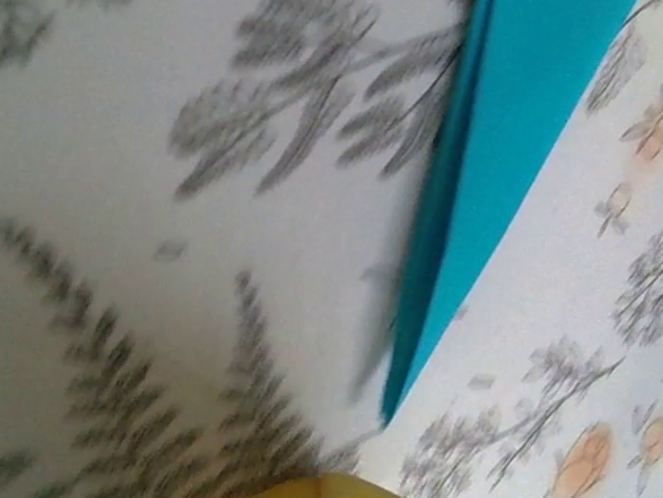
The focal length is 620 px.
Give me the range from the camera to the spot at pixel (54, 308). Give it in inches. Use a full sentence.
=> The range from the camera to the spot at pixel (54, 308) is 2.6 in.
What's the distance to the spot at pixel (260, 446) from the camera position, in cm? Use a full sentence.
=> The distance from the camera to the spot at pixel (260, 446) is 8.5 cm.
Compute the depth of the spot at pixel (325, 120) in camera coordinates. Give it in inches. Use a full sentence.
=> Measured from the camera, the spot at pixel (325, 120) is 3.1 in away.
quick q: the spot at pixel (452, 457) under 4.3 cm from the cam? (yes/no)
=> No.
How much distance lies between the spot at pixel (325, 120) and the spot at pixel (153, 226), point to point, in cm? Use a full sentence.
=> The spot at pixel (325, 120) and the spot at pixel (153, 226) are 2.6 cm apart.
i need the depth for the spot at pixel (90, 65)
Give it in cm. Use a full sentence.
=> The distance between the lens and the spot at pixel (90, 65) is 6.3 cm.
